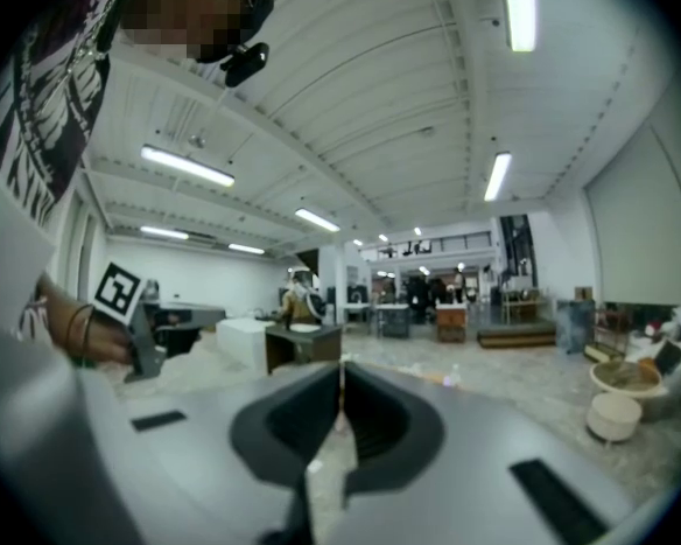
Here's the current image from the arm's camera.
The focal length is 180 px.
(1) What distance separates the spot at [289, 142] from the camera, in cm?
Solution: About 168.1 centimetres
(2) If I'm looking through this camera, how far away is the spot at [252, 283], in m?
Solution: About 6.382 metres
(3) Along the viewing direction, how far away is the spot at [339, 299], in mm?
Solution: About 5099 millimetres
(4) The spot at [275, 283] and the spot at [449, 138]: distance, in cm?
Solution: About 710.5 centimetres
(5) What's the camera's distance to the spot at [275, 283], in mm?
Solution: About 7089 millimetres
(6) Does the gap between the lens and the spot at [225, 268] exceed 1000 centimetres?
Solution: No
